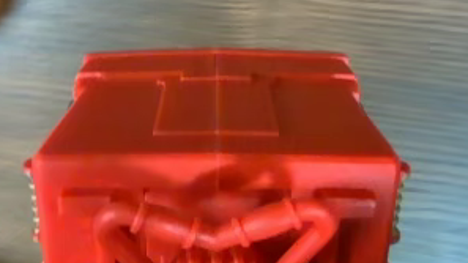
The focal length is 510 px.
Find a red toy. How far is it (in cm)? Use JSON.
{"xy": [219, 172], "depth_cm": 6.4}
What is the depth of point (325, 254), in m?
0.065
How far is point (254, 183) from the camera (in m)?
0.064
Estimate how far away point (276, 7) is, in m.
0.170
